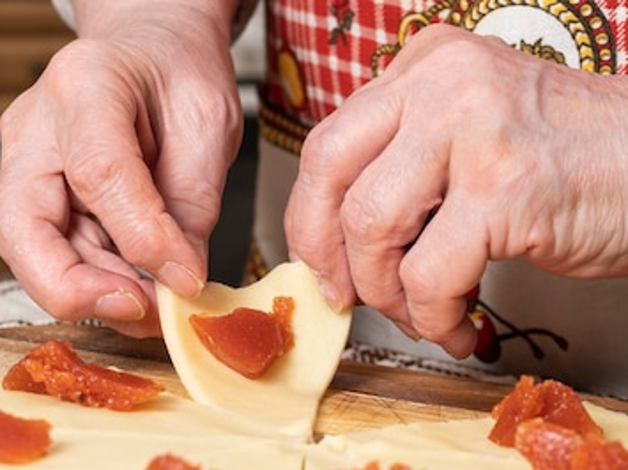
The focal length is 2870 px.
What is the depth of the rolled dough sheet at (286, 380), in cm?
94.9
